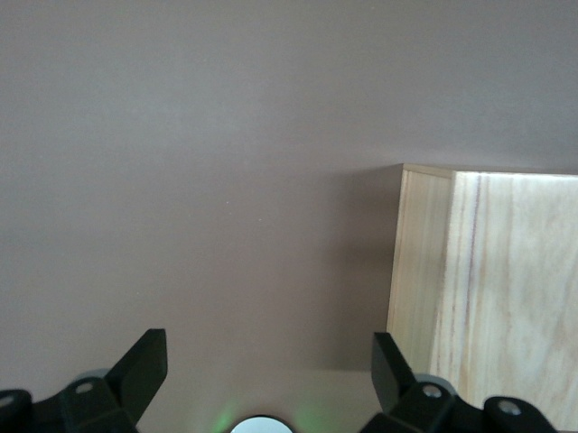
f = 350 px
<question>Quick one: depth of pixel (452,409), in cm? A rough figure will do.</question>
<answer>10 centimeters</answer>
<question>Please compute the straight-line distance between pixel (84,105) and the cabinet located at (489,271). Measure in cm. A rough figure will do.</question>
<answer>68 centimeters</answer>
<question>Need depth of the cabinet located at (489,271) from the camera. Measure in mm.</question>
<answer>427 millimeters</answer>
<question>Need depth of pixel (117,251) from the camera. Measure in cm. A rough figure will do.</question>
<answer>66 centimeters</answer>
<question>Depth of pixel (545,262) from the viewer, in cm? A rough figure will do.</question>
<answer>42 centimeters</answer>
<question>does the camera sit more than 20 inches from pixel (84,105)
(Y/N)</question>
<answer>Y</answer>
